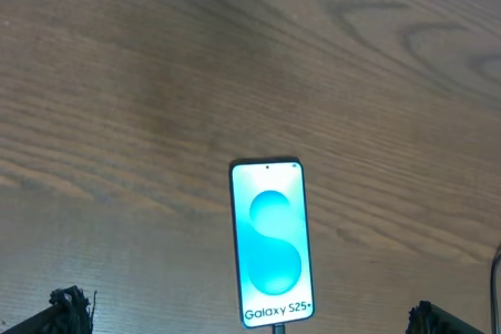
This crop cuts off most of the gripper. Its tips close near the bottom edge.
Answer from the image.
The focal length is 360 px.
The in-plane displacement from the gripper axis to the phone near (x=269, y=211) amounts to 2.1 centimetres to the right and 9.6 centimetres down.
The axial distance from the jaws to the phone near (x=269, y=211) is 24.1 centimetres.
